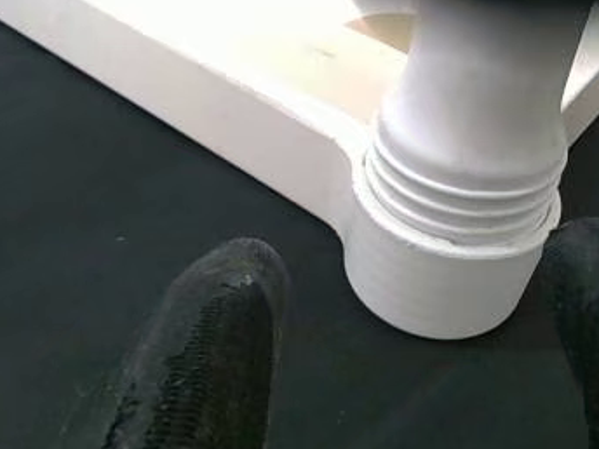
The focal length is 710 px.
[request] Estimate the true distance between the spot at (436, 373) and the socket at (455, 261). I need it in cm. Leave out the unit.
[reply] 3.3
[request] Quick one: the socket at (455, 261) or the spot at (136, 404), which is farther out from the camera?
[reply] socket at (455, 261)
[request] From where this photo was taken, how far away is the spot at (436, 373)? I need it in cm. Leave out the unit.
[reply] 18.7
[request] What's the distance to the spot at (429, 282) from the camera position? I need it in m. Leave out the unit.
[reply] 0.179
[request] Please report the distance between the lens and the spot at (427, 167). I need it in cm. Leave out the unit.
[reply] 16.4
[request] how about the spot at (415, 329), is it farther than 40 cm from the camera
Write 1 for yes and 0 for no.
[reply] 0
